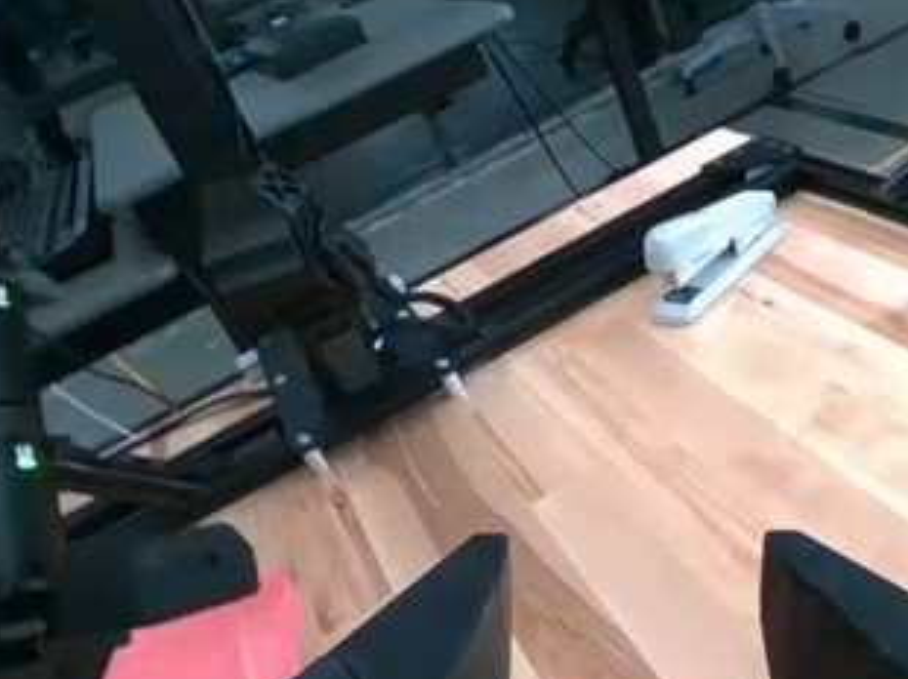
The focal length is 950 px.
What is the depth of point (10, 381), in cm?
28.5
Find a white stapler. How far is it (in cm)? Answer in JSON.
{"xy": [710, 244], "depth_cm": 65.1}
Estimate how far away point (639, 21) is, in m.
3.610
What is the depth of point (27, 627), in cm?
28.4
